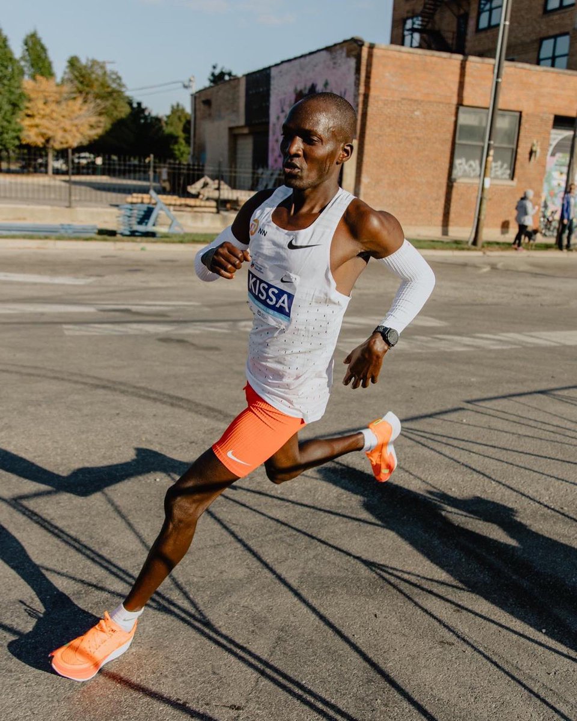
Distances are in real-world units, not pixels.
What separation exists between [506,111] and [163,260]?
16007 millimetres

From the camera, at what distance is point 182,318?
32.3ft

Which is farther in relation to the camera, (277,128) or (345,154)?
(277,128)

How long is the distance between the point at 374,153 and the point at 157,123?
46.4 m

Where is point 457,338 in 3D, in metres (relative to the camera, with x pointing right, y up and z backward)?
(2.23, 0.29, -9.39)

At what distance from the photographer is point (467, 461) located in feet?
16.4

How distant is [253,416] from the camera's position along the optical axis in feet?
9.61

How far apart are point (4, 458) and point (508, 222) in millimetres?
25890

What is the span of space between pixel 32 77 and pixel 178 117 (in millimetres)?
14566

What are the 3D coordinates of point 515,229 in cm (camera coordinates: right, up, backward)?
(896, 517, -2802)

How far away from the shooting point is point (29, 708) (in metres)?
2.45

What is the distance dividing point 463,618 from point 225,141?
38.2 metres

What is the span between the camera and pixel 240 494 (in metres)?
4.27

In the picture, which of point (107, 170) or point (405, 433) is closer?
point (405, 433)

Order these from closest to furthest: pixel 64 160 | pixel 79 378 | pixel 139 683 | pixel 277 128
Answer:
1. pixel 139 683
2. pixel 79 378
3. pixel 277 128
4. pixel 64 160

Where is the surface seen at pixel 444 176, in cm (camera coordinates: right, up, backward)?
(570, 671, -2600)

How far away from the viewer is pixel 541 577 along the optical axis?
3.49 meters

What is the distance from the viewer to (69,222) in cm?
2430

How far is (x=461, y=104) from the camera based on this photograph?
25.5m

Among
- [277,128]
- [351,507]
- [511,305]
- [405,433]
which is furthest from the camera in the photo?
[277,128]

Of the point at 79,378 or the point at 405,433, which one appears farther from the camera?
the point at 79,378

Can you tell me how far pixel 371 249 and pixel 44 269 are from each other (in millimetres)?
12507

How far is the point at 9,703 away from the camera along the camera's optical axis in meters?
2.46
